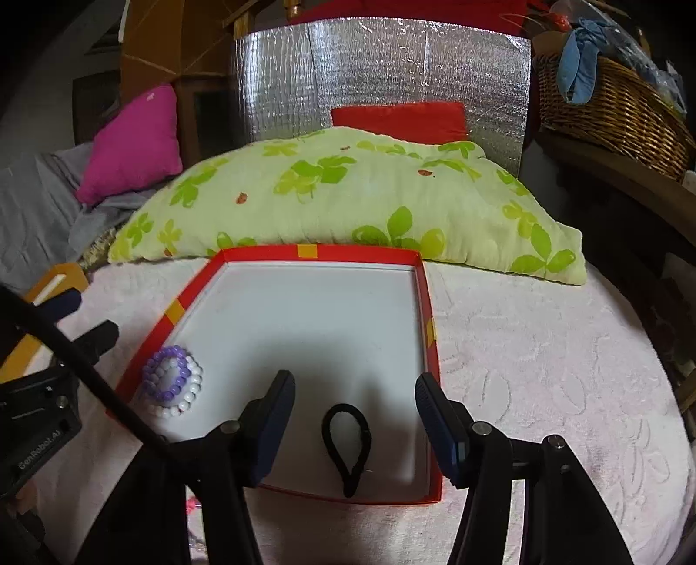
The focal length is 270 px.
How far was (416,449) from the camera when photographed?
165 millimetres

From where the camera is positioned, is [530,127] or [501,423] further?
[530,127]

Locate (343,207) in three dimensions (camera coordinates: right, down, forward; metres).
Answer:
(-0.012, -0.122, 0.317)

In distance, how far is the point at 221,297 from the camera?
0.293 meters

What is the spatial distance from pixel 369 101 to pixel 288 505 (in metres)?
0.952

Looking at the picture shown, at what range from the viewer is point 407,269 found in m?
0.323

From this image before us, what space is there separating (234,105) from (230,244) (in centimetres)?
80.2

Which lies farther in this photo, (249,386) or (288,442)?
(249,386)

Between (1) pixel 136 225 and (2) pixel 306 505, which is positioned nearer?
(2) pixel 306 505

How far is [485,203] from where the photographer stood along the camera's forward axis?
0.997ft

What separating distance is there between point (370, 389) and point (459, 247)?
8.78 inches

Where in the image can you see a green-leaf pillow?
[348, 196]

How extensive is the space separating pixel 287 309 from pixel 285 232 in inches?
4.47

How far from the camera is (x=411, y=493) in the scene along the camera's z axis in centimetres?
14.0

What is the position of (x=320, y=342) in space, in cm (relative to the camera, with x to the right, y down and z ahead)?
(-2.9, 3.3, 24.0)

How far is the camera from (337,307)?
0.901 ft

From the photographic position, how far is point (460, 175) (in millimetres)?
323

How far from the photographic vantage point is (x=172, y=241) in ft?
1.185
